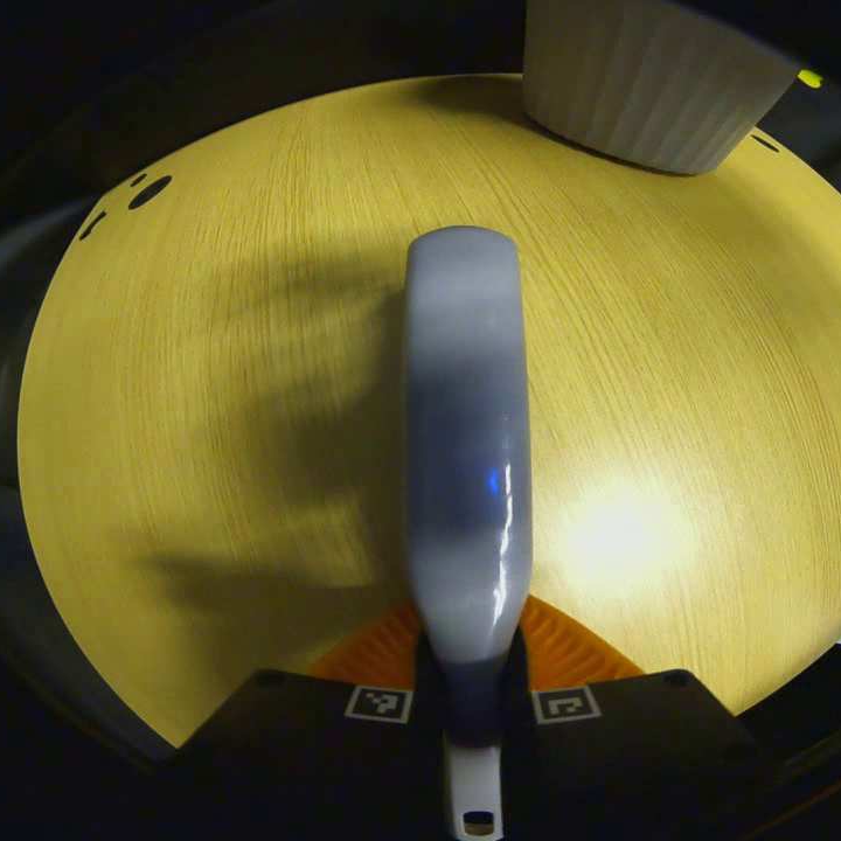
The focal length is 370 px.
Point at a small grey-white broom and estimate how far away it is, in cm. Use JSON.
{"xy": [468, 444], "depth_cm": 11.0}
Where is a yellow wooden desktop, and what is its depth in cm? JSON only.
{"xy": [720, 351], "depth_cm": 17.3}
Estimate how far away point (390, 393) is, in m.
0.160
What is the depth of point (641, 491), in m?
0.159
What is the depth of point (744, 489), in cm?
16.2
